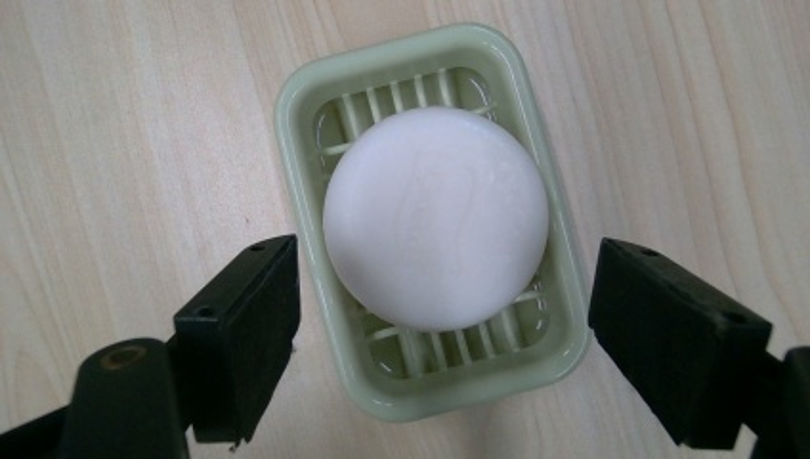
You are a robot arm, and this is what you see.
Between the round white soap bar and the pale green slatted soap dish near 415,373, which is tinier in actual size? The round white soap bar
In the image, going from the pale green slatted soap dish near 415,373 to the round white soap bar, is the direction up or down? Up
